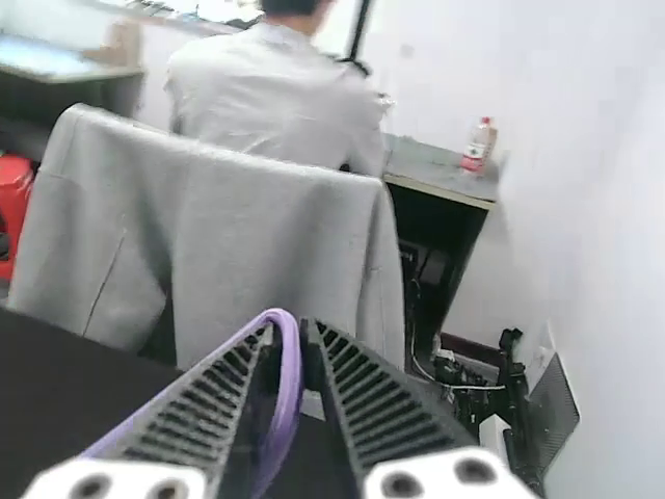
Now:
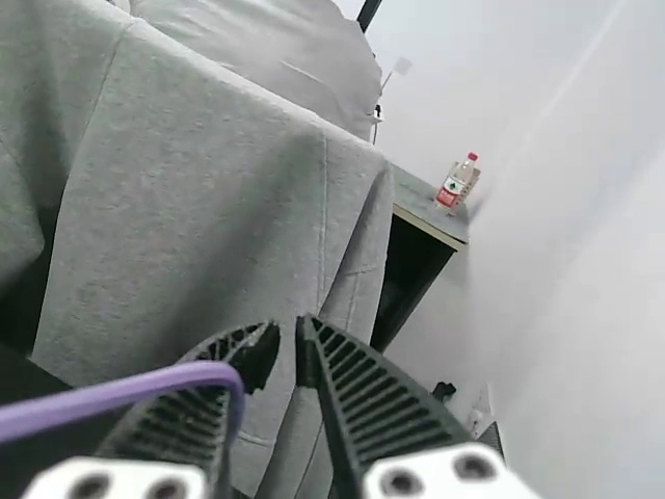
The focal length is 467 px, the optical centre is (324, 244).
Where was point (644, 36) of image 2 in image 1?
[633, 73]
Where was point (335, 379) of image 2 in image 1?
on the gripper
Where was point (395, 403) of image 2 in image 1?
on the gripper
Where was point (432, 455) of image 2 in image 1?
on the gripper
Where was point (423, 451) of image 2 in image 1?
on the gripper
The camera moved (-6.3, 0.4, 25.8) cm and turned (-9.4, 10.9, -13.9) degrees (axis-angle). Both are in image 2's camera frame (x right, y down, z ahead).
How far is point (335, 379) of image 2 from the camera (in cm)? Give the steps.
In image 1: it moves with the camera, so can't triangulate
Depth by eye ≈ 10.4 cm
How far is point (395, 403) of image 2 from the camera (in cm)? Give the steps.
In image 1: it moves with the camera, so can't triangulate
Depth by eye ≈ 9.4 cm
